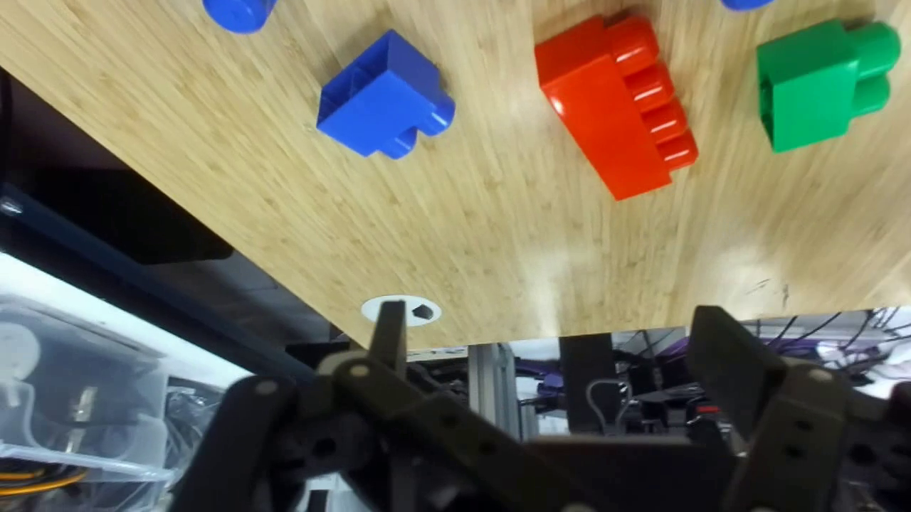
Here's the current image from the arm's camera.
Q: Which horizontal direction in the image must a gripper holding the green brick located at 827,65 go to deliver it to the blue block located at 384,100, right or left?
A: Left
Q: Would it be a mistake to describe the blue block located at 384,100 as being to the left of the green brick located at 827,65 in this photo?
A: No
